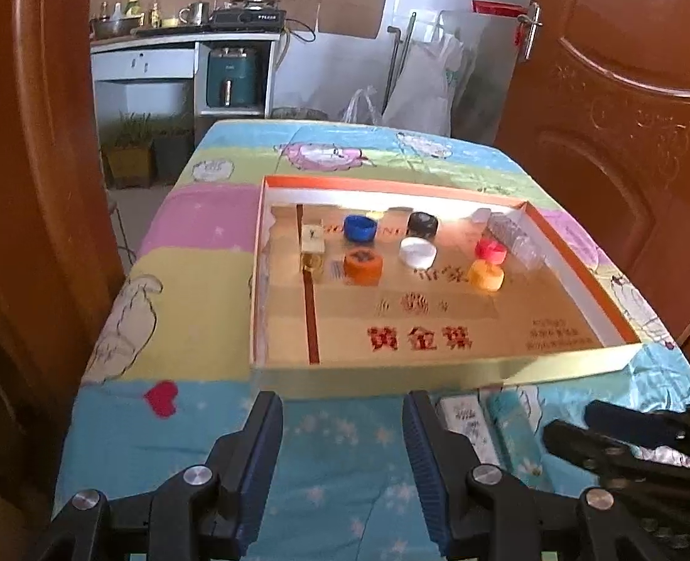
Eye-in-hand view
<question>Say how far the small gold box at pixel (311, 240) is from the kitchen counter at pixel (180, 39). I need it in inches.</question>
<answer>Around 58.9 inches</answer>
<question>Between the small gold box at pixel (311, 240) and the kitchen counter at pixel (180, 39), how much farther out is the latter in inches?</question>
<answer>Around 37.4 inches</answer>
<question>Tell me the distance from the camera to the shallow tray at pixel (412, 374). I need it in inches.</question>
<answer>Around 8.2 inches</answer>
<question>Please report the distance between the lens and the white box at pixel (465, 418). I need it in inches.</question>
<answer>Around 8.2 inches</answer>
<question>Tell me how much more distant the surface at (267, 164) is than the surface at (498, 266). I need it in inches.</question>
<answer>Around 5.7 inches</answer>
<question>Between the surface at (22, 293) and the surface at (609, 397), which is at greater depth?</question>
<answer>The surface at (609, 397)</answer>
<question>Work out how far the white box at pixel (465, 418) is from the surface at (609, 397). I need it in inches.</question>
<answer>Around 5.2 inches</answer>
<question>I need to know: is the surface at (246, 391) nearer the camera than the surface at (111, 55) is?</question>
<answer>Yes</answer>
